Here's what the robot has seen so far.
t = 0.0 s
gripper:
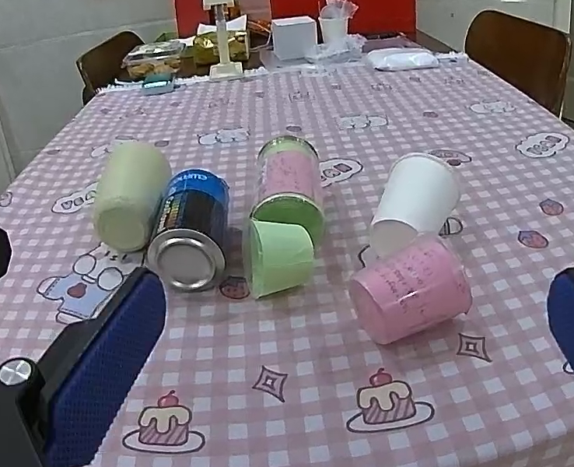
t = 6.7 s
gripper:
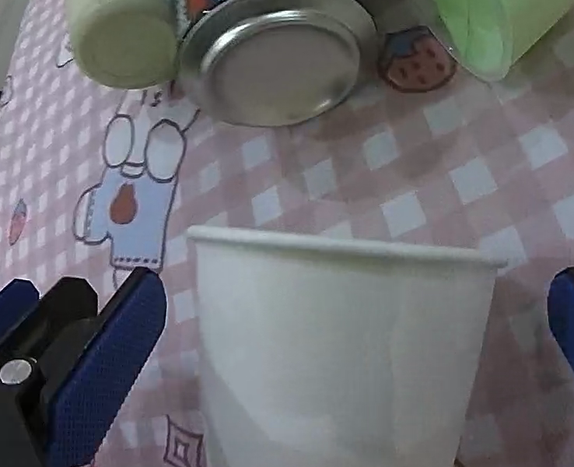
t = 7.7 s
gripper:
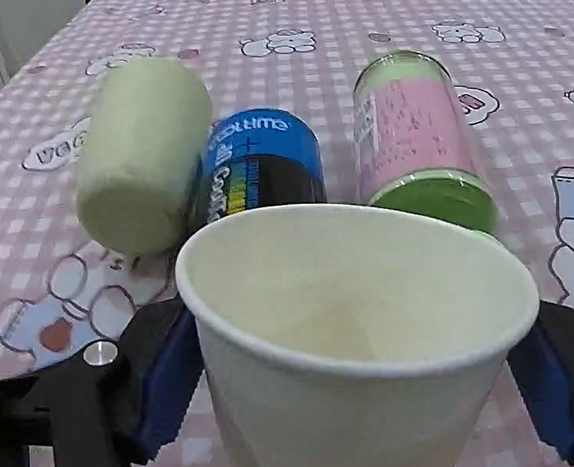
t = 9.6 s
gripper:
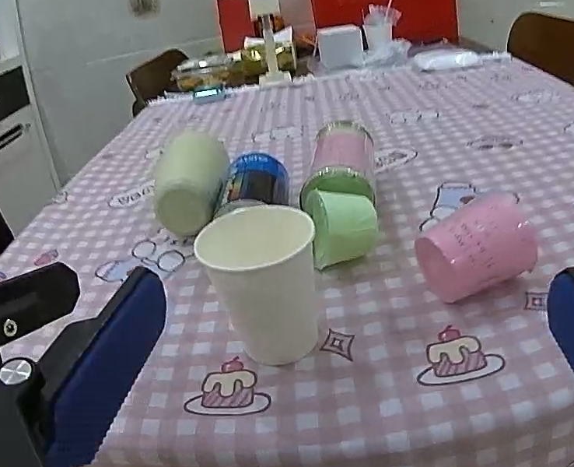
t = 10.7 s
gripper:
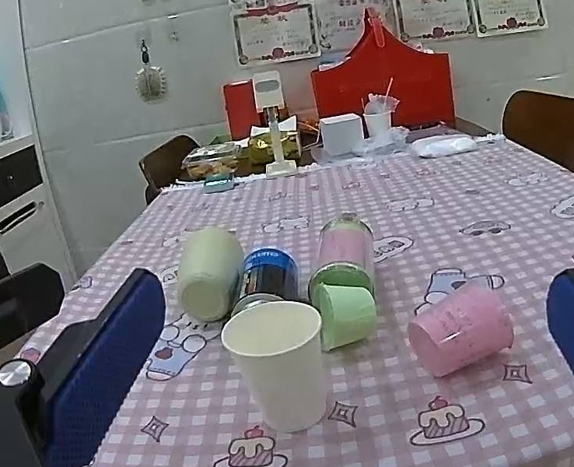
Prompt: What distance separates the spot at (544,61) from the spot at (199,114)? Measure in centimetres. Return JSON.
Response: {"answer_cm": 124.3}

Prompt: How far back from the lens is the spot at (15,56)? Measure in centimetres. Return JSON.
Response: {"answer_cm": 151.4}

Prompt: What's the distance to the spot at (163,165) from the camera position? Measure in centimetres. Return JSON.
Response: {"answer_cm": 123.2}

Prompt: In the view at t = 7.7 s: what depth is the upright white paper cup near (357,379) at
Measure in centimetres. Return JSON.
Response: {"answer_cm": 7.1}

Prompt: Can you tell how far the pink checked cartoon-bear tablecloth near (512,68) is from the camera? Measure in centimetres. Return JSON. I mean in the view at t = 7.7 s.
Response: {"answer_cm": 39.1}

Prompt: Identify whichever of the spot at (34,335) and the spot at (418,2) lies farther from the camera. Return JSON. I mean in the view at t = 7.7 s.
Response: {"answer": "spot at (418,2)"}

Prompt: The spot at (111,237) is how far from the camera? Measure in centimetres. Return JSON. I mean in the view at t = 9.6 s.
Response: {"answer_cm": 50.1}

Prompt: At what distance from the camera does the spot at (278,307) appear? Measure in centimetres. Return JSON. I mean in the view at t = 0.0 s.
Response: {"answer_cm": 38.5}

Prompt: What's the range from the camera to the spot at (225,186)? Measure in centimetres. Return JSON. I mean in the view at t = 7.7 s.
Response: {"answer_cm": 20.8}

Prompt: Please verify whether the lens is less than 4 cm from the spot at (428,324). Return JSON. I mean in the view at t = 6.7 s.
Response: {"answer": false}

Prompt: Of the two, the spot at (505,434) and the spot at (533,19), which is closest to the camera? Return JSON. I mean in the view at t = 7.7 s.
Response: {"answer": "spot at (505,434)"}

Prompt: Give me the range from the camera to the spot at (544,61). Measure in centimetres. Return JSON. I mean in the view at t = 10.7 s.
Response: {"answer_cm": 146.0}

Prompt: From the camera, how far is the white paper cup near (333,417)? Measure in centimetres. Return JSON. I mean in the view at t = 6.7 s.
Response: {"answer_cm": 8.9}

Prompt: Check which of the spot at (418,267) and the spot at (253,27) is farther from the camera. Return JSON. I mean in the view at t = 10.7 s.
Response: {"answer": "spot at (253,27)"}

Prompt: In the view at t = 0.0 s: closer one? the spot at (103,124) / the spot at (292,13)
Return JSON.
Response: {"answer": "spot at (103,124)"}

